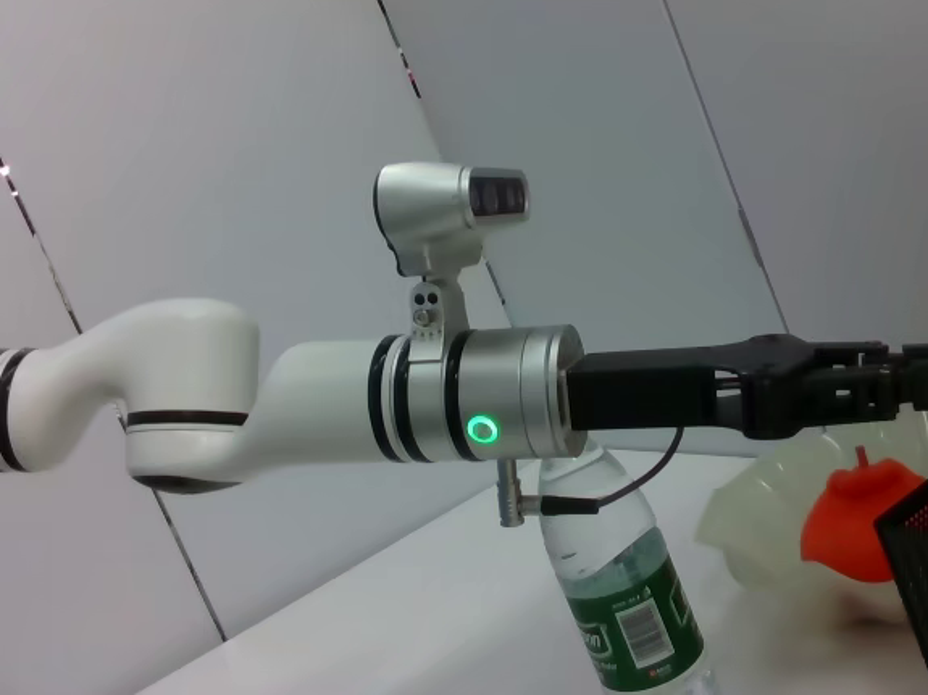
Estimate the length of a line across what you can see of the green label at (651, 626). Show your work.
Actual size ≈ 5.6 cm
Endpoints: (589, 652), (689, 611)
Apparent size = √((689 - 589)² + (652 - 611)²) = 108 px
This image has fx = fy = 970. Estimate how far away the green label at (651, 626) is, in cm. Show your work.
Depth = focal length · actual size / apparent size = 970 · 5.6 / 108 = 50.3 cm
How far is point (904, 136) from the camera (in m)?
0.596
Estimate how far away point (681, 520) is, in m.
0.774
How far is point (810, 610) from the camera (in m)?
0.545
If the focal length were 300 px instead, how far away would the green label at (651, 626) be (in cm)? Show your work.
Depth = focal length · actual size / apparent size = 300 · 5.6 / 108 = 15.6 cm
